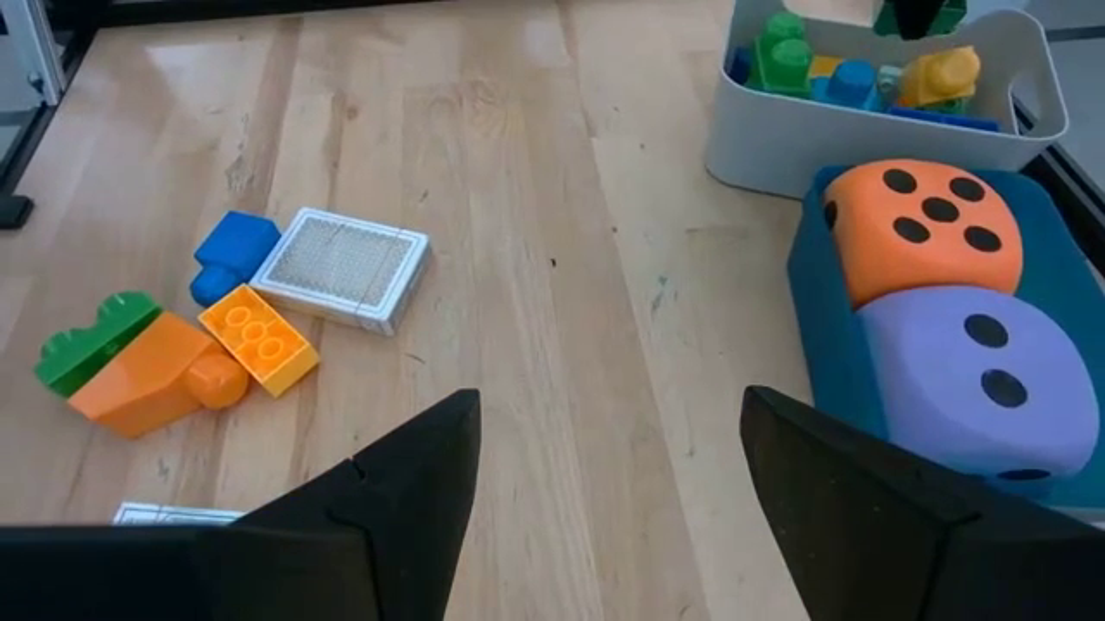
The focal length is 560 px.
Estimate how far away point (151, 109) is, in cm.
44.3
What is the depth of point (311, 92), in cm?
45.2
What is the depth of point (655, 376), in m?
0.31
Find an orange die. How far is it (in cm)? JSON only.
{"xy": [919, 218], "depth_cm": 26.7}
